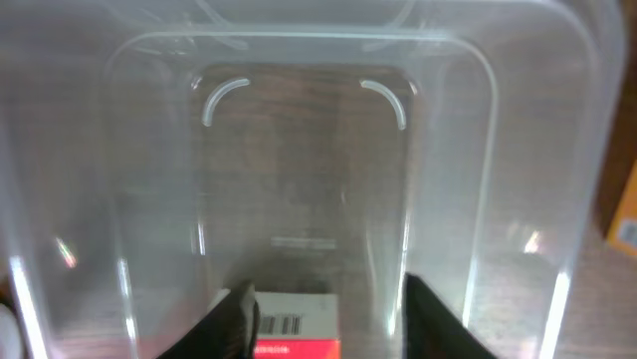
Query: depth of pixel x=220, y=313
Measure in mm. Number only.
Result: 71
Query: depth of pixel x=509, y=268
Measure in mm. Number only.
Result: 187
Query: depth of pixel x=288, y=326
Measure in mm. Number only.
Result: 157
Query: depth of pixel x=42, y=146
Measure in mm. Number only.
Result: 168
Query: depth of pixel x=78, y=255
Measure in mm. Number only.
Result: 184
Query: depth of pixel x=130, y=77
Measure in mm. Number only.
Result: 159
